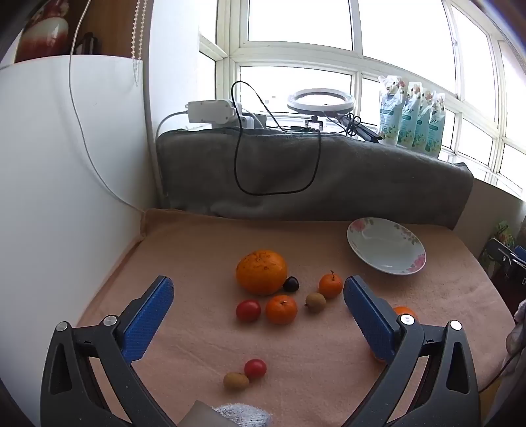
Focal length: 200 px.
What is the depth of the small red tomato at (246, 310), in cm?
25.4
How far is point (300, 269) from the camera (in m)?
0.326
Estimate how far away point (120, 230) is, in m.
0.321
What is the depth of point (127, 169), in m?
0.324
